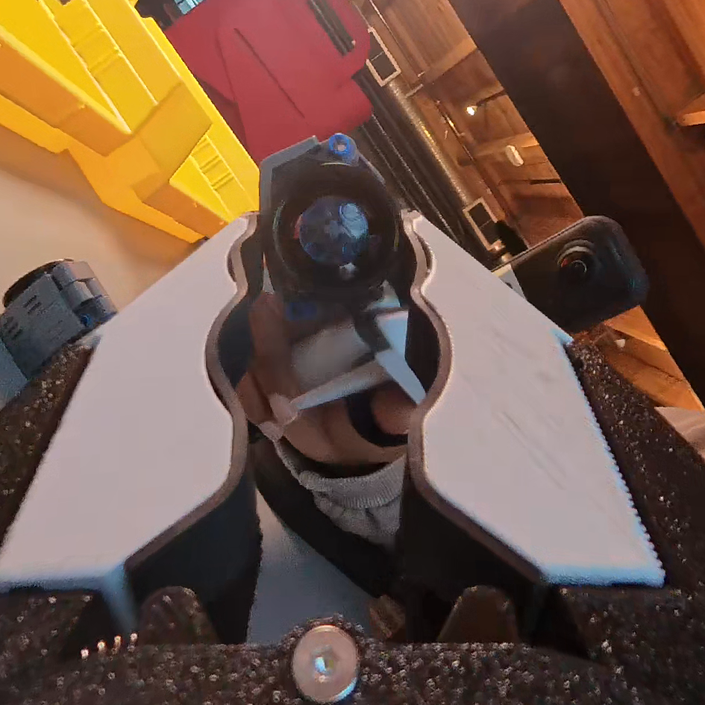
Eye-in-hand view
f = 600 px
Say which is nearer to the lens: point (332, 639) or point (0, 259).
A) point (0, 259)
B) point (332, 639)
B

From the camera, how far is point (60, 292)?
A) 0.211 m
B) 0.137 m
C) 0.324 m
D) 0.089 m
A

I'd like the distance from the camera to point (121, 395).
A) 0.046 m
B) 0.086 m
B

